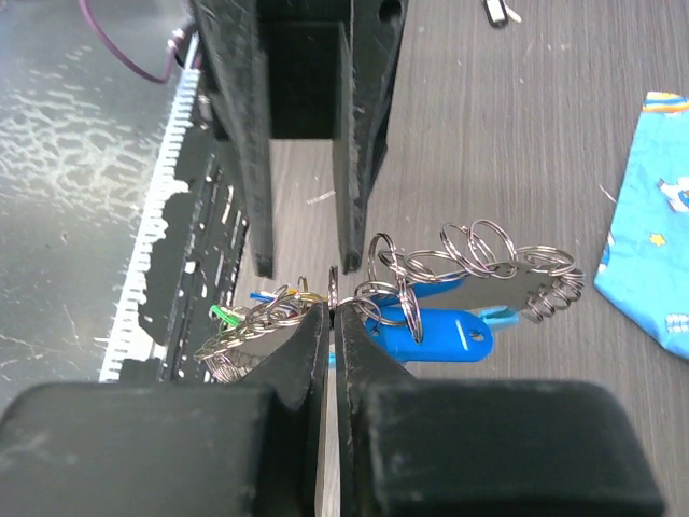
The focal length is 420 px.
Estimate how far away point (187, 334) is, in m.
0.448
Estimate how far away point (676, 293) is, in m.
0.370
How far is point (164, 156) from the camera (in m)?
0.512
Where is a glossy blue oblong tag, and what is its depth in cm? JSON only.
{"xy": [458, 336], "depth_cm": 15.0}
